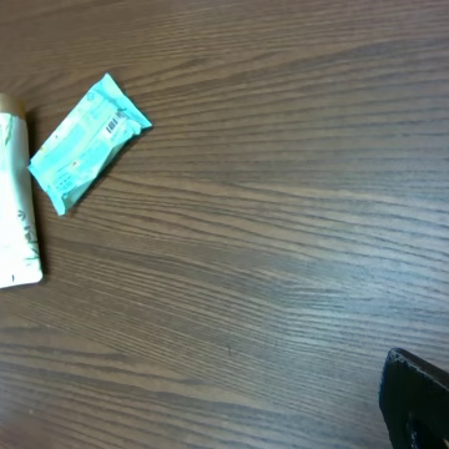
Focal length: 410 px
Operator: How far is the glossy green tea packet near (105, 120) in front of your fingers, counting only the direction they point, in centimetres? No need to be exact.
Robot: 33
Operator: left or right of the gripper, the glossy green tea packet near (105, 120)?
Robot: left
